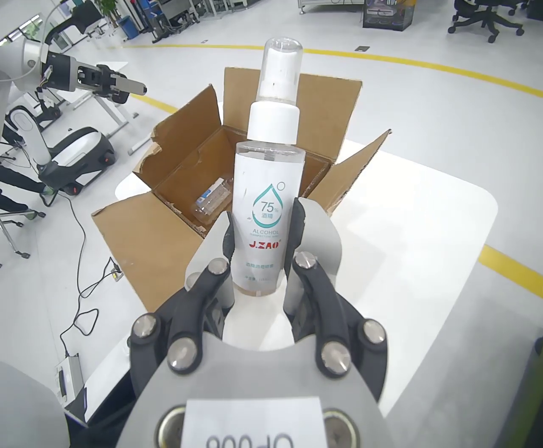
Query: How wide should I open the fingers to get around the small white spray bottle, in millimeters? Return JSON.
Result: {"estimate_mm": 38}
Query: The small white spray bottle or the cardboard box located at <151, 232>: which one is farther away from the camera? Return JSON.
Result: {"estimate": "cardboard box"}
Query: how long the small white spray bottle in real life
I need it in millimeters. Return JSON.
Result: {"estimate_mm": 146}
